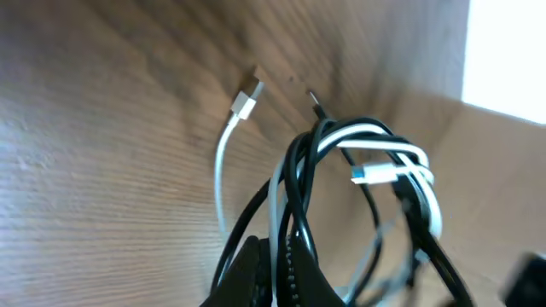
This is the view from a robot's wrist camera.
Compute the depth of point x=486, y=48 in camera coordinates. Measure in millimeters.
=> Approximately 546 millimeters
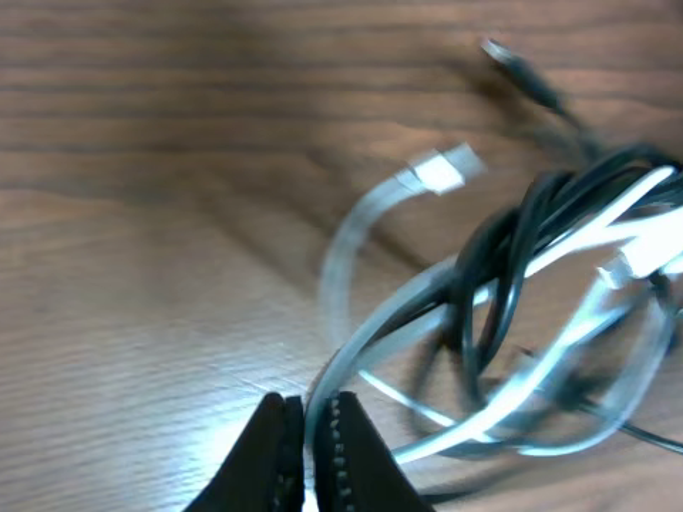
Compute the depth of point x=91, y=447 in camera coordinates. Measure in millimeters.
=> Approximately 176 millimeters
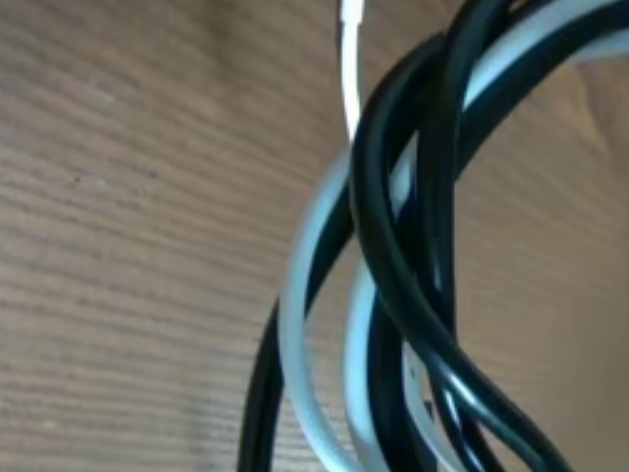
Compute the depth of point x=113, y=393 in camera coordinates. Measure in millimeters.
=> Approximately 197 millimeters
